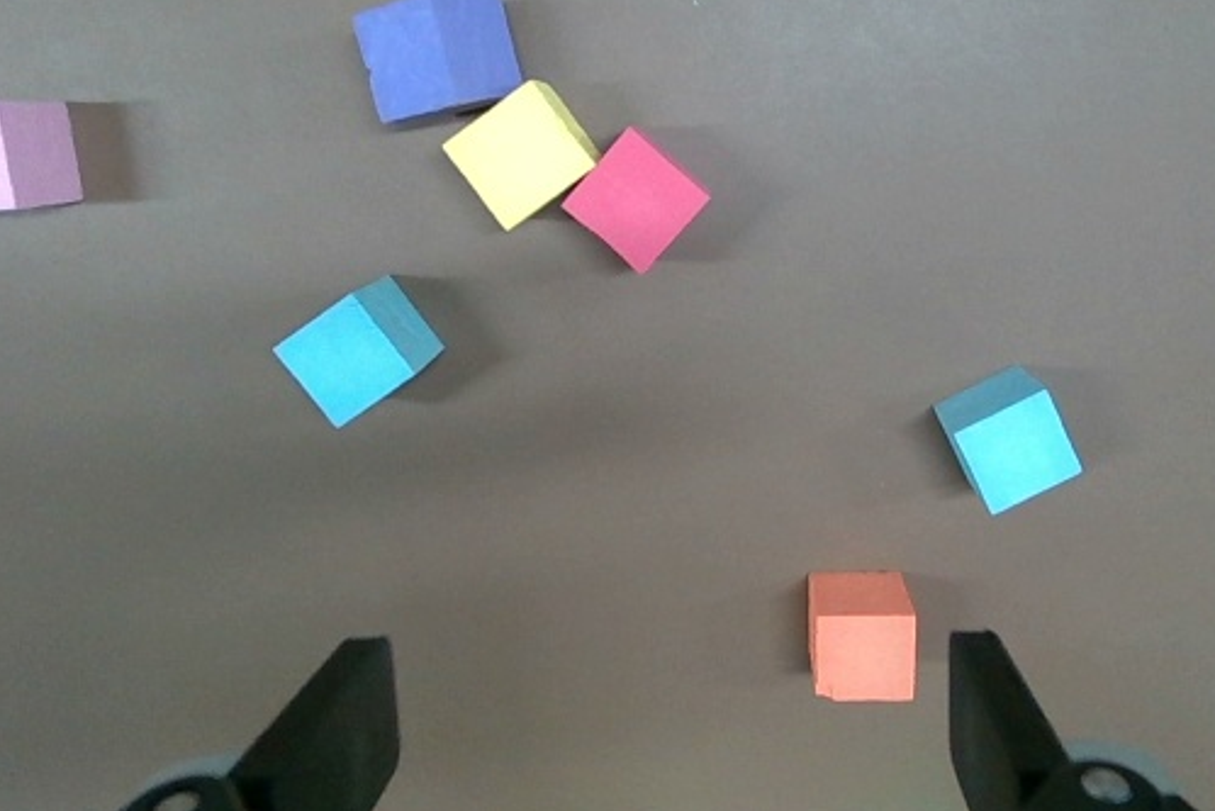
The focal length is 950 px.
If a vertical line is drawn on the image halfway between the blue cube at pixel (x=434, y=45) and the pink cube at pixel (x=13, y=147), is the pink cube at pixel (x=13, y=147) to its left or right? left
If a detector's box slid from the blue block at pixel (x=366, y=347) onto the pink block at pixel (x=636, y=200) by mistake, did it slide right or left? right
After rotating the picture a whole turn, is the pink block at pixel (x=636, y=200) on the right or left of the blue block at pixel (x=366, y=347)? right
